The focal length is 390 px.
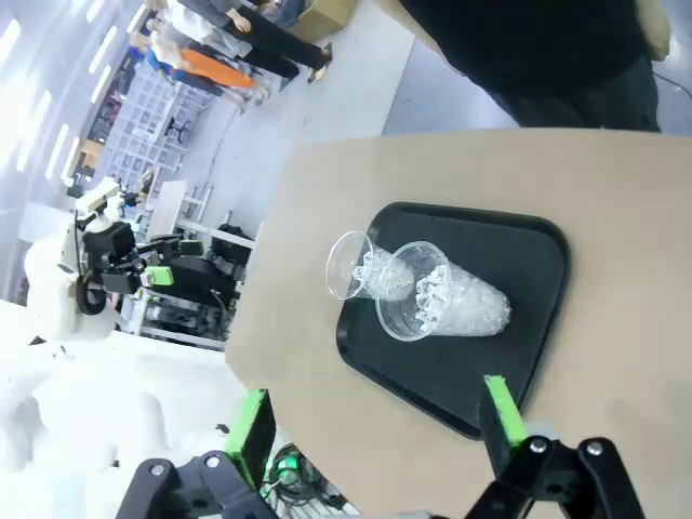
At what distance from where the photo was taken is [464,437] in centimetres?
43.6

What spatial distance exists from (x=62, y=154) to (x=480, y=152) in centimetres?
494.9

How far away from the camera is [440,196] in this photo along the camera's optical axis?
576 millimetres

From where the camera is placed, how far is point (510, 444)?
0.093 m

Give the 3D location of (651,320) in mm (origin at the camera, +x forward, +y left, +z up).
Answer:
(289, -296, -46)

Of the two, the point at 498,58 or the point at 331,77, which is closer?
the point at 498,58

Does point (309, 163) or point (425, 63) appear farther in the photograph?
point (425, 63)

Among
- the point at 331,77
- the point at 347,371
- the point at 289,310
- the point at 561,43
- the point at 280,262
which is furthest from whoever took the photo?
the point at 331,77

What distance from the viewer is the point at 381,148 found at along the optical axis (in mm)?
742

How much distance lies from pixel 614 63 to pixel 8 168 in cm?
464.9

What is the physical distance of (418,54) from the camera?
87.70 inches

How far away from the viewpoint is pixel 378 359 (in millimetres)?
604

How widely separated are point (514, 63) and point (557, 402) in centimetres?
45.6

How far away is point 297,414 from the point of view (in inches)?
30.43

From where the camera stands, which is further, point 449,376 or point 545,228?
point 449,376

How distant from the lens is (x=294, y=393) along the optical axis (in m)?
0.807

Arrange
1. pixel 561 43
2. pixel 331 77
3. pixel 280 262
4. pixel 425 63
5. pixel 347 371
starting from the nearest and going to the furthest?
pixel 561 43 < pixel 347 371 < pixel 280 262 < pixel 425 63 < pixel 331 77

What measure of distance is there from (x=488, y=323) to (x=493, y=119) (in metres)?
1.569

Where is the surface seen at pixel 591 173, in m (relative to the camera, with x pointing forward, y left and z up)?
(0.373, -0.286, 0.111)

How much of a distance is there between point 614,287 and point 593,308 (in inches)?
1.28

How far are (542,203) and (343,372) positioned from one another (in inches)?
16.99

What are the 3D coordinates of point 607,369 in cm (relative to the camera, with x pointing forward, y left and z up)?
(31.7, -26.3, -9.5)

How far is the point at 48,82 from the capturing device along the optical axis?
298.4 centimetres
